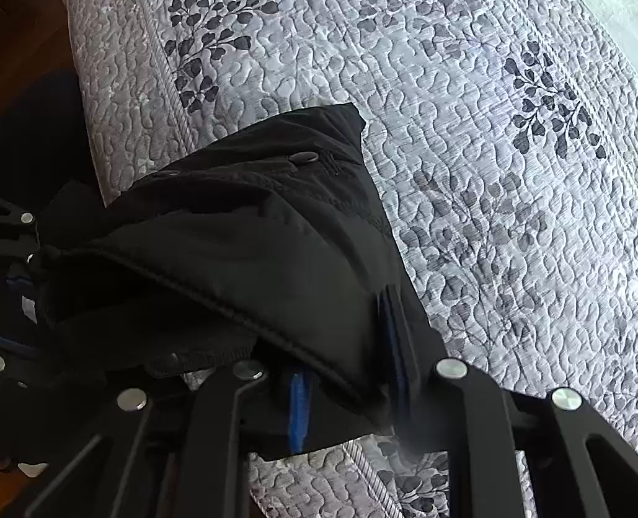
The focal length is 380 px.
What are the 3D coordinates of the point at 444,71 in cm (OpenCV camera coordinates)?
(15.2, -22.7, 40.5)

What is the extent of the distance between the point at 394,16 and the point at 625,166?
379mm

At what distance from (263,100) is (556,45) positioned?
421mm

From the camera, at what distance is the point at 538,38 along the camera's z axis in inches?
15.78

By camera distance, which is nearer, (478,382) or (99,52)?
(478,382)

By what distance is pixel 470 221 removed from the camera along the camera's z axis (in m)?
0.39

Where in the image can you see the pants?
[248, 233]

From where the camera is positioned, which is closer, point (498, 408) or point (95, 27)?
point (498, 408)

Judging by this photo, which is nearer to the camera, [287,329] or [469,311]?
[287,329]

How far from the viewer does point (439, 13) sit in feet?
1.35

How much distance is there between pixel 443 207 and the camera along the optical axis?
0.39 m

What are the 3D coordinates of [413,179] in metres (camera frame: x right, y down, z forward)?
(0.103, -0.085, 0.399)

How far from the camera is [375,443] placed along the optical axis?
392 mm

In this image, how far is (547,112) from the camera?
0.39m

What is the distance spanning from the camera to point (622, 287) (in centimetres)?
37.0

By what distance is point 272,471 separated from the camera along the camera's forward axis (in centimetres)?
39.5

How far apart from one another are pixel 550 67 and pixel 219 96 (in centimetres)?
44.1

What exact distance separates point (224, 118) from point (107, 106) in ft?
0.61
